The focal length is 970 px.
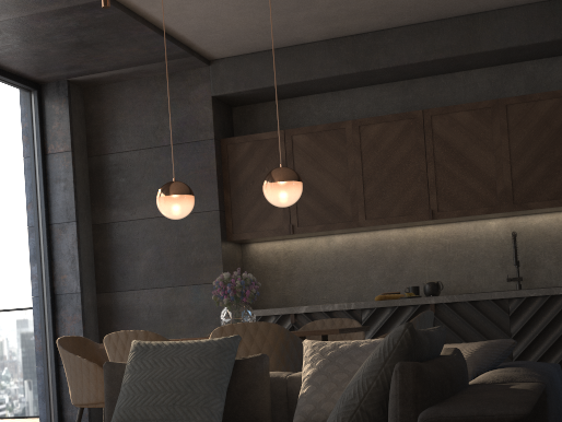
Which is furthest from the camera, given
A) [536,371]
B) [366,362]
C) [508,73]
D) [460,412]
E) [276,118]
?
[276,118]

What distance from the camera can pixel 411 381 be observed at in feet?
7.72

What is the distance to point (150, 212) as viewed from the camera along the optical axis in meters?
8.21

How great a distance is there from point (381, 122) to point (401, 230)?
0.90 meters

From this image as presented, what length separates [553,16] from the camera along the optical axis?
7375mm

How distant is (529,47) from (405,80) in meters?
1.07

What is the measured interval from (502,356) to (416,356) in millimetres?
1050

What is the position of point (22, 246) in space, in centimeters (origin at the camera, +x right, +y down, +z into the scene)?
(-210, 28, 775)

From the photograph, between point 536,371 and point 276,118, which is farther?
point 276,118

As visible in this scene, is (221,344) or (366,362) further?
(221,344)

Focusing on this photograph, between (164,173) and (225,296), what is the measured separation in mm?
2663

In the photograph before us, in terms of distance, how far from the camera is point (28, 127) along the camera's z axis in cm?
807

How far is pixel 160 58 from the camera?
783cm

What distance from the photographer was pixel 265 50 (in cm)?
804

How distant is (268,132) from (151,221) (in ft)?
4.05

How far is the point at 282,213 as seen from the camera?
26.3 feet

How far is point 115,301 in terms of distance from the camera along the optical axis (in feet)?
27.0

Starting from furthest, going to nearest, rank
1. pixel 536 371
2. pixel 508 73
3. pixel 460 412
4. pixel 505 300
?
pixel 508 73 > pixel 505 300 > pixel 536 371 > pixel 460 412

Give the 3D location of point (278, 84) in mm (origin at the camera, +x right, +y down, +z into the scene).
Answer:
(-28, -1012, 7975)

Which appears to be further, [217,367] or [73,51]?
[73,51]

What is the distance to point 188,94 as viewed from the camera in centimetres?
820

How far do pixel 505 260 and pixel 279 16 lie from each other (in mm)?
2599

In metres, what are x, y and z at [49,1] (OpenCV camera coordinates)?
(-1.50, -1.35, 6.35)
